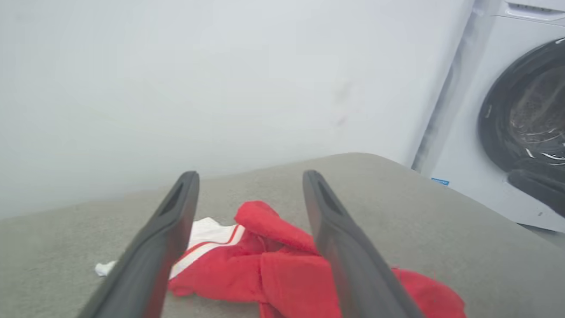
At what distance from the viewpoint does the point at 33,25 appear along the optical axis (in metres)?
0.327

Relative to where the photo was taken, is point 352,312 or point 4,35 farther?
point 4,35

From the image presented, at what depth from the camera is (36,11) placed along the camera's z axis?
322mm

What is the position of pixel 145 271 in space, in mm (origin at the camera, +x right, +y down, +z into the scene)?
(-33, 27, 61)

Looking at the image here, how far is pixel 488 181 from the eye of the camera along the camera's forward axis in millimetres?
858

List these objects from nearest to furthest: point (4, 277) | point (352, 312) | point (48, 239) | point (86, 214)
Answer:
point (352, 312) → point (4, 277) → point (48, 239) → point (86, 214)

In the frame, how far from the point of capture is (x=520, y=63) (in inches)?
27.34

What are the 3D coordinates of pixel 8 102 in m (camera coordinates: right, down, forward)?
(-0.417, -0.087, 0.350)

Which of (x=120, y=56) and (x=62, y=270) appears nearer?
(x=62, y=270)

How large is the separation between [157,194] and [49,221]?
0.450ft

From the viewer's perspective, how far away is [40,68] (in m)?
0.353

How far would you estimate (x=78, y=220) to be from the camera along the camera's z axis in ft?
1.018

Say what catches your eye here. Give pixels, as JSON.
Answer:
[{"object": "washing machine", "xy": [536, 110]}, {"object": "jersey", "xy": [288, 271]}]

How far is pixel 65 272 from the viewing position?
238mm

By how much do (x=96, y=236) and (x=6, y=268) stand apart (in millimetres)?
84

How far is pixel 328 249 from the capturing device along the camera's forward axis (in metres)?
0.081

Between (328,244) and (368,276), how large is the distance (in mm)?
17

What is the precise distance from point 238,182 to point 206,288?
23.8 centimetres
